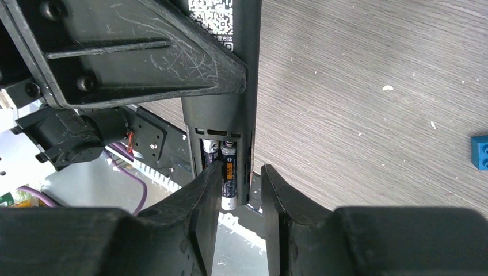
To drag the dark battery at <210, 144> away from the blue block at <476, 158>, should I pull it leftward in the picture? yes
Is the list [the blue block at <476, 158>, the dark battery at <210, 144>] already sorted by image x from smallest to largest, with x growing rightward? no
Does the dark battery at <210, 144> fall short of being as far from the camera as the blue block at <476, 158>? yes
